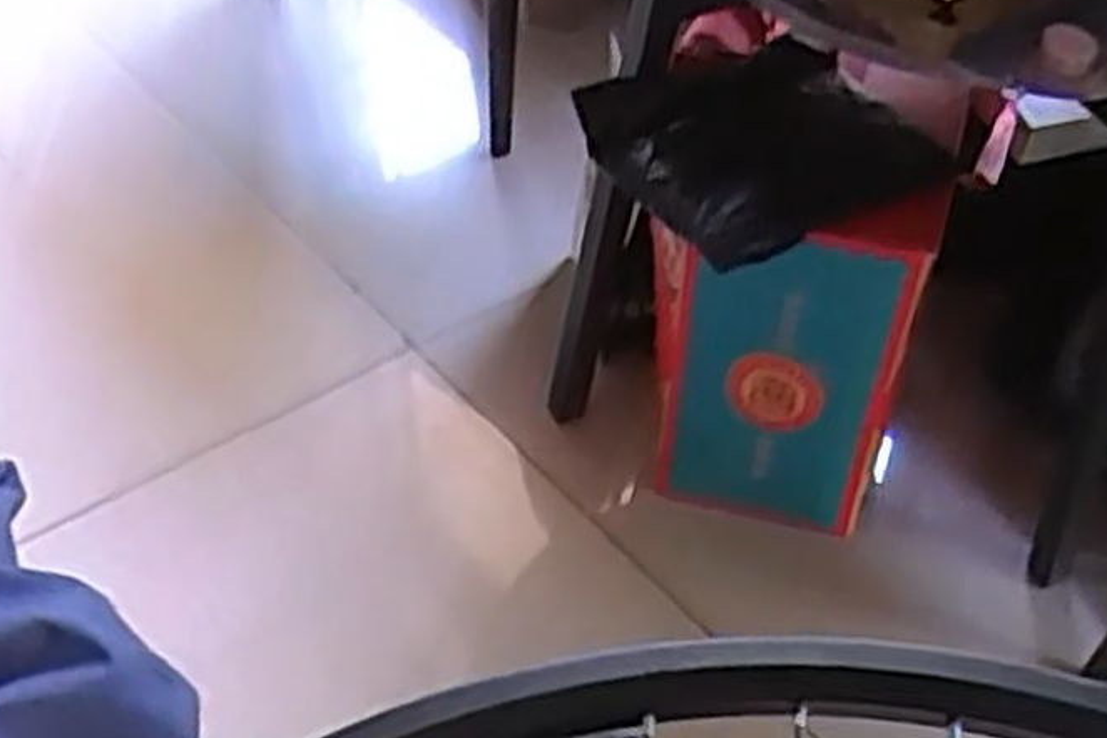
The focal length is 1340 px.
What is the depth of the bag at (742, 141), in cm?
91.7
